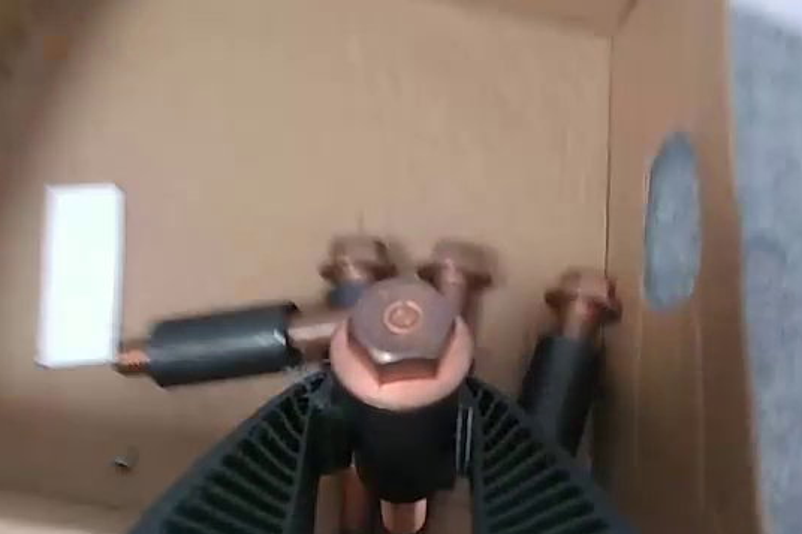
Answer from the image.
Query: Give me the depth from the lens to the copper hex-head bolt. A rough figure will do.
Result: 0.11 m
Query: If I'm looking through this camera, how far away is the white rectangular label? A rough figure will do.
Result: 0.21 m
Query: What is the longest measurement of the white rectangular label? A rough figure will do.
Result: 0.06 m
